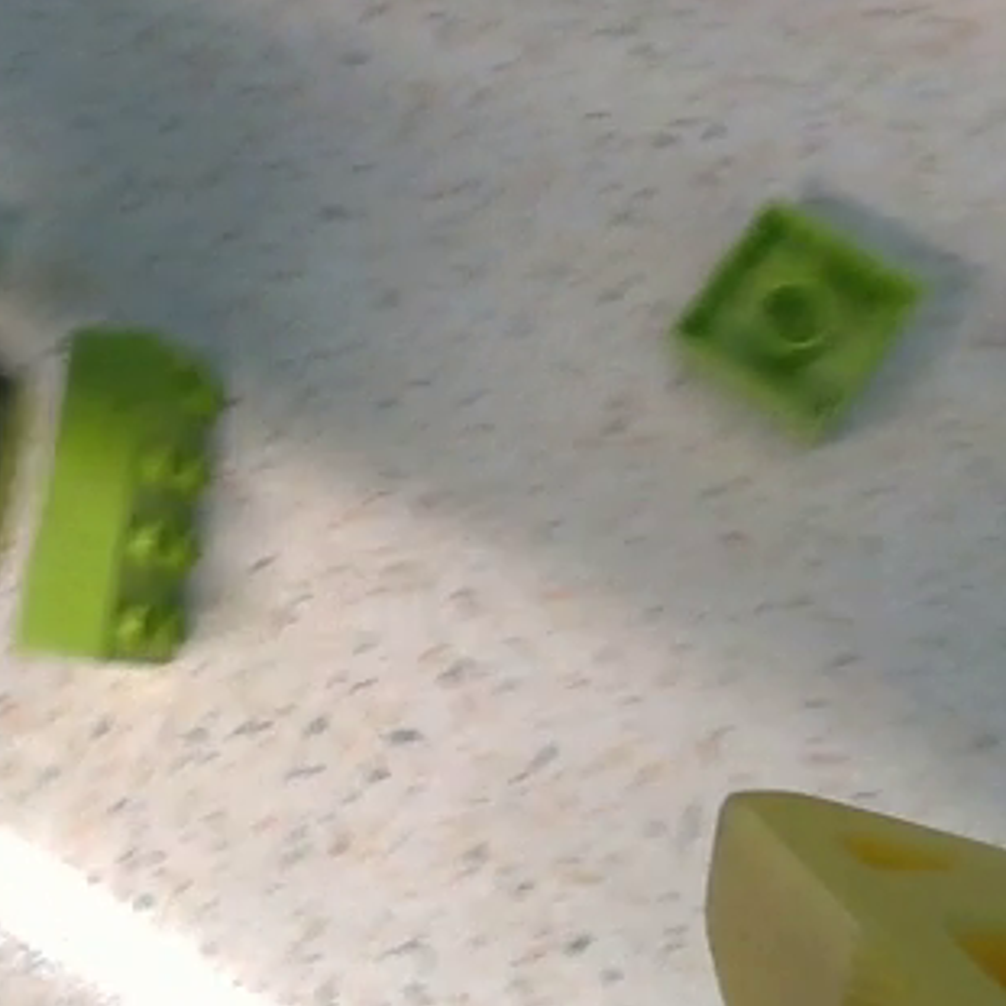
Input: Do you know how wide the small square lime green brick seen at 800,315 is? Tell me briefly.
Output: Probably around 0.032 m.
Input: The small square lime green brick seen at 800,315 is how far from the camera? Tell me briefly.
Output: Around 0.224 m.
